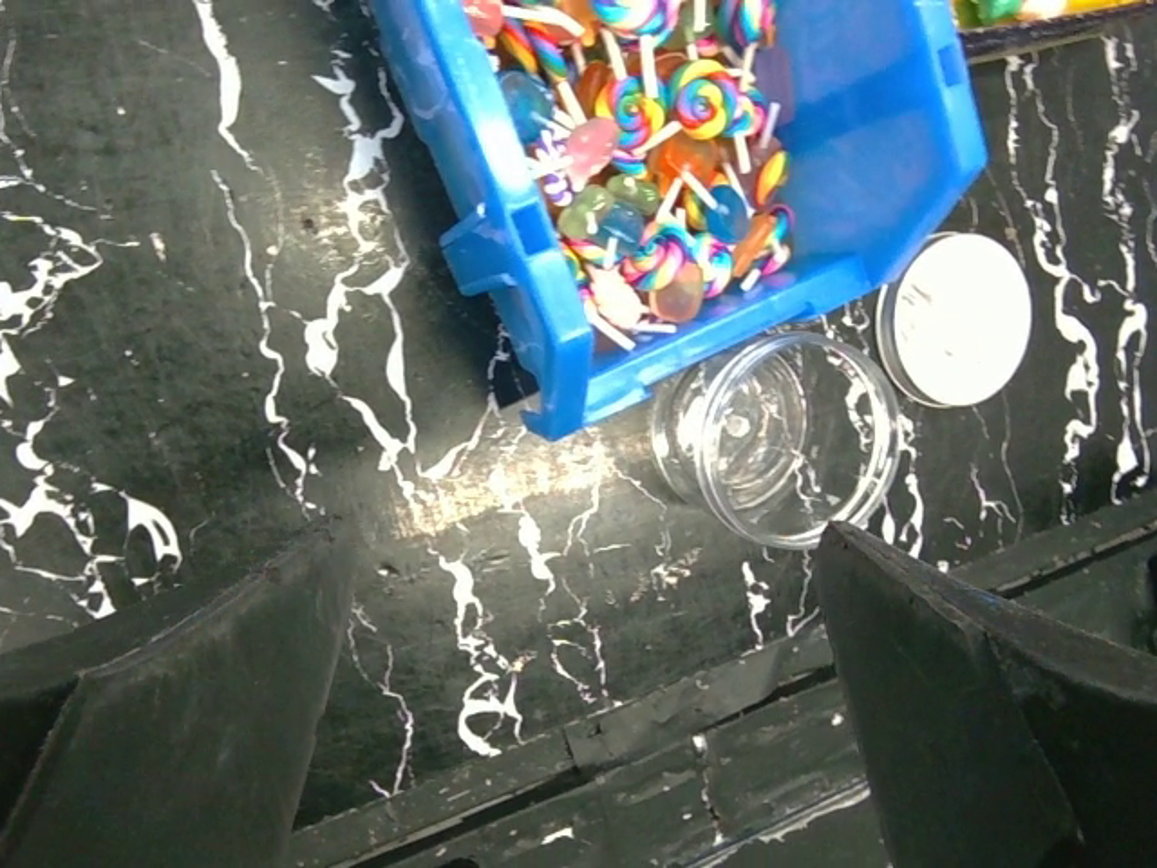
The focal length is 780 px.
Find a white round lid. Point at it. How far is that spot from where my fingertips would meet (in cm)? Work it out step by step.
Where the fingertips would meet: pixel (582, 535), depth ≈ 14.9 cm
White round lid: pixel (951, 317), depth ≈ 37.1 cm
Ahead = object depth - fingertip depth = 37.1 - 14.9 = 22.2 cm
Right of the fingertips ≈ 17.2 cm
Down from the fingertips ≈ -7.7 cm
Straight-line distance = √(ahead² + right² + down²) = √(22.2² + 17.2² + (-7.7)²) = 29.1 cm
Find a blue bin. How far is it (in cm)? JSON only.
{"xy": [883, 131], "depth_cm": 26.1}
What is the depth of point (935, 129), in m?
0.241
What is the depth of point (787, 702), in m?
0.387
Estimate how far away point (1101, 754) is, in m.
0.067
